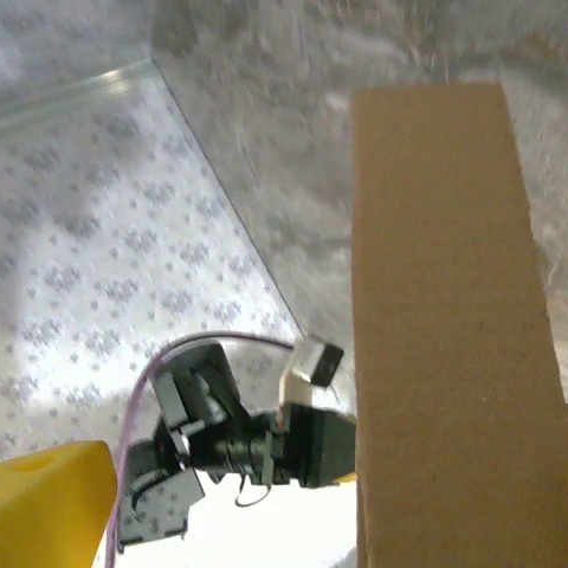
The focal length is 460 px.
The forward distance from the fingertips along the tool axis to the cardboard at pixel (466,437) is 12 millimetres.
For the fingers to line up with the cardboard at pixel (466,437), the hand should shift 29 millimetres right.
